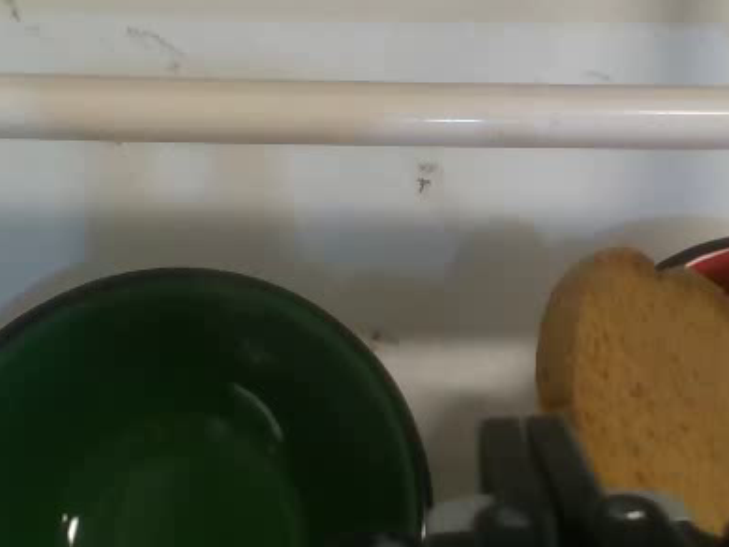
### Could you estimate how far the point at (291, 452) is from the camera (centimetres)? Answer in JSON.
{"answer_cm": 38.9}

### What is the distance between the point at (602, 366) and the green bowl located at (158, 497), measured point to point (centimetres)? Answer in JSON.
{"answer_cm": 16.0}

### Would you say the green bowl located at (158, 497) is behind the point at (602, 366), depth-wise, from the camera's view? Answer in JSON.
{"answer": true}

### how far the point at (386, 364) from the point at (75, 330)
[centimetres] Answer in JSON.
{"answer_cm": 11.7}

